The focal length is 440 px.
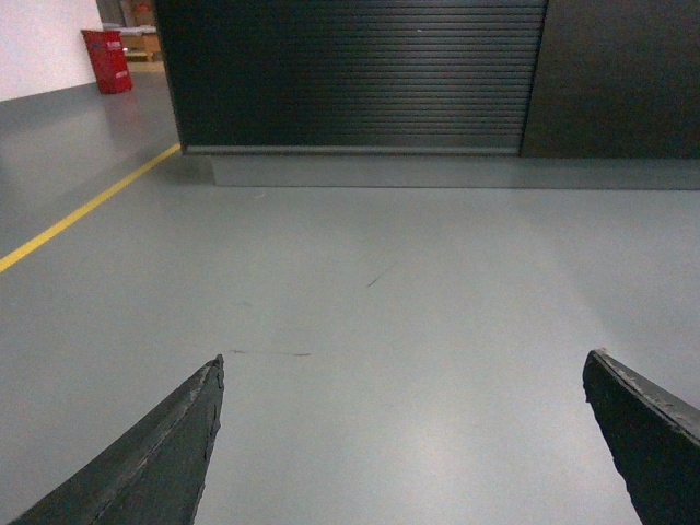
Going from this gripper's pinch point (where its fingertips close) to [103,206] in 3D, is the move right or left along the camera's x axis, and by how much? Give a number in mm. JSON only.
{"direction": "left", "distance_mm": 990}

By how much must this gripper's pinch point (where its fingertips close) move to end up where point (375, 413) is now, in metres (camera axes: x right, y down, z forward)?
(0.023, 0.244, 0.715)

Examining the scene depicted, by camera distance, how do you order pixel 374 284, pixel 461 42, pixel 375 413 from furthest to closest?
pixel 461 42, pixel 374 284, pixel 375 413

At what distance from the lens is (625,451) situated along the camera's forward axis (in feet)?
0.271

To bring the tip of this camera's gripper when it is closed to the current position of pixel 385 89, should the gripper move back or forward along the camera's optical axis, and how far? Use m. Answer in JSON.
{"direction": "forward", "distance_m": 1.479}

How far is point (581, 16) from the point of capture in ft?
4.718

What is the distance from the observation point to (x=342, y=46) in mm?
1519

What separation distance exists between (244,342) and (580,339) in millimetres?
756

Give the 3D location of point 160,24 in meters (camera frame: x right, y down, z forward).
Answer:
(-0.675, -0.840, 1.486)

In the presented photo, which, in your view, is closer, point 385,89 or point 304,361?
point 304,361

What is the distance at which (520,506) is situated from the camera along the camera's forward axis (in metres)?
0.666

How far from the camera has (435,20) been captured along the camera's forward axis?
147.0 cm

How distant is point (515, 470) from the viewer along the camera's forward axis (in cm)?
71.6

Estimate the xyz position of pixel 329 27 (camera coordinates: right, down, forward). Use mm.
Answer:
(-99, -831, 1494)

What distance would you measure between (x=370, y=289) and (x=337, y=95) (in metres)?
0.820

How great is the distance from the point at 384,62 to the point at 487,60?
0.357 meters

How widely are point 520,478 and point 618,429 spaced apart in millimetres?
722

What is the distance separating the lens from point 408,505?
0.671m

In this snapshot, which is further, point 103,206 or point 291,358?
point 103,206

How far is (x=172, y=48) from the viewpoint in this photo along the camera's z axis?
155.8 cm

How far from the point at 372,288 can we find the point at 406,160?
0.776 metres

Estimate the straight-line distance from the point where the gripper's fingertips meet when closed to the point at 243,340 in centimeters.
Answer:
94.0

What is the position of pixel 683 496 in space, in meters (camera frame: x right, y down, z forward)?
(0.055, 0.038, 0.074)

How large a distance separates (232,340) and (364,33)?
44.76 inches

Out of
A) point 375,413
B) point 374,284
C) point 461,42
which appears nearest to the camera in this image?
point 375,413

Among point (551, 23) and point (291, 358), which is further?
point (551, 23)

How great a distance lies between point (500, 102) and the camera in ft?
5.197
